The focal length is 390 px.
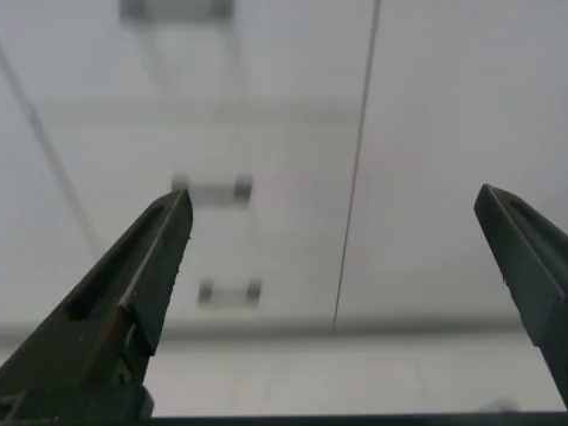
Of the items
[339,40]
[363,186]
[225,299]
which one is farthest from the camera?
[225,299]

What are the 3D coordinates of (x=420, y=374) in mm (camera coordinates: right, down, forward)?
(279, 329, 772)

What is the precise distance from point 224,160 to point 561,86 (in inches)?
15.83

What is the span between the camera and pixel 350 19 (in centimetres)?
37.9

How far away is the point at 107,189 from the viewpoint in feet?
1.744

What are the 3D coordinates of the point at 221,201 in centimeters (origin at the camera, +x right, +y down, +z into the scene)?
(-8.4, -1.5, 54.1)

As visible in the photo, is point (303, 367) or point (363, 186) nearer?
point (363, 186)

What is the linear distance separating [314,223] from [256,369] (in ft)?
1.256

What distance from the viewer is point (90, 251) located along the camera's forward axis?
614mm

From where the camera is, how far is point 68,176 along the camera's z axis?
0.517 meters

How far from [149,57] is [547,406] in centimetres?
88.6

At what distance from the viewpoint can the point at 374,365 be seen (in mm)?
787

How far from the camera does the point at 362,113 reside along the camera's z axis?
1.465 feet

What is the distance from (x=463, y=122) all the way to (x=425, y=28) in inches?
4.99

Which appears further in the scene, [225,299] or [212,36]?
[225,299]

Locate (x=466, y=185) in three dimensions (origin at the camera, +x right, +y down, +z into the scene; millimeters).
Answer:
(249, -38, 515)

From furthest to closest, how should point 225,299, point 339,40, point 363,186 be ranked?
1. point 225,299
2. point 363,186
3. point 339,40

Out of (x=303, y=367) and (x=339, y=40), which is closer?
(x=339, y=40)

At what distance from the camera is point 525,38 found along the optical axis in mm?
386

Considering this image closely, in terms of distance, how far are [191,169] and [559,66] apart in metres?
0.442

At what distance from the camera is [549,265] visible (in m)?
0.089

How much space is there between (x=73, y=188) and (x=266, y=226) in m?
0.261

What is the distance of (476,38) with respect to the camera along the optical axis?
0.387 metres
